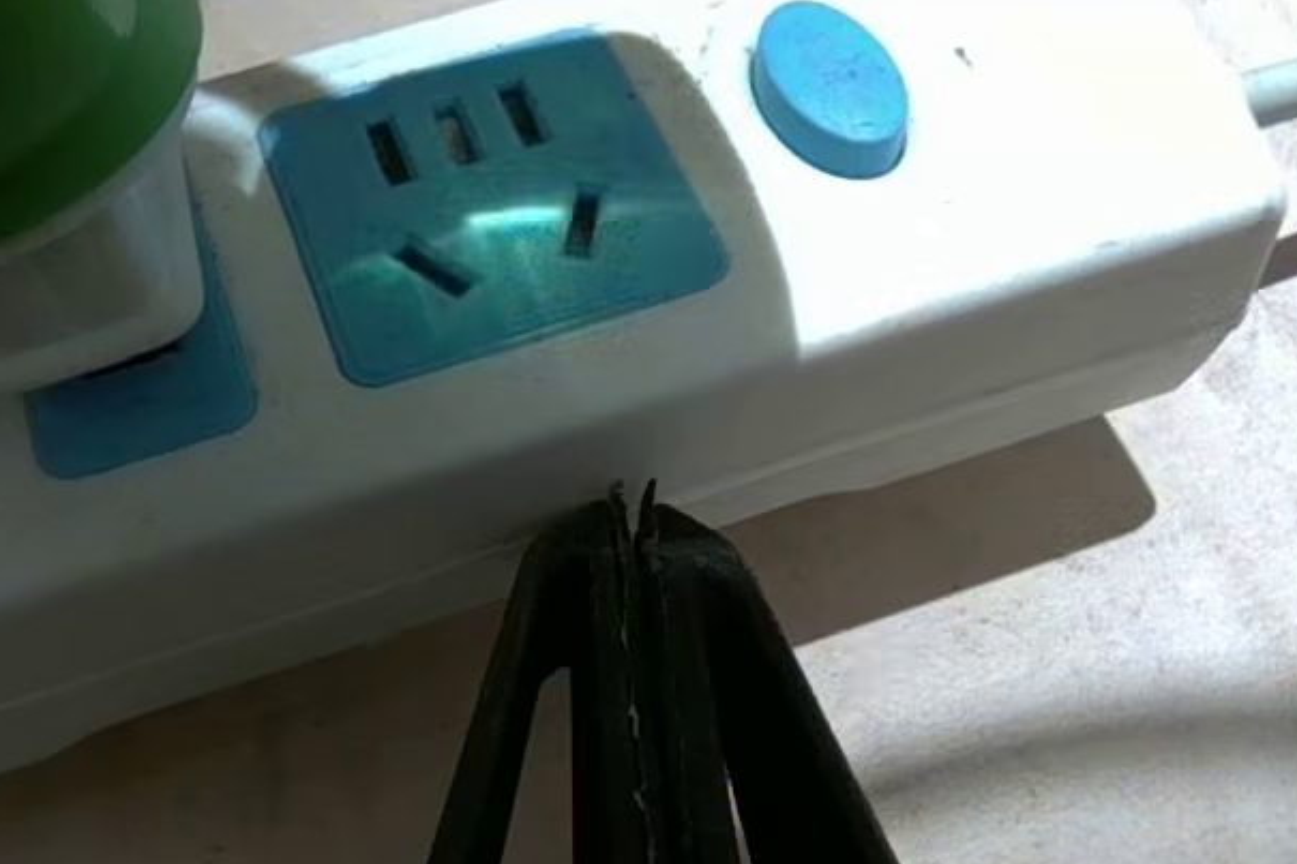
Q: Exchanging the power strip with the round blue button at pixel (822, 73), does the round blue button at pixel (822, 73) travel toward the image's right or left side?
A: Left.
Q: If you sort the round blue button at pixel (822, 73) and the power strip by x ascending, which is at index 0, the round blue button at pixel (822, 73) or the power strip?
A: The power strip.
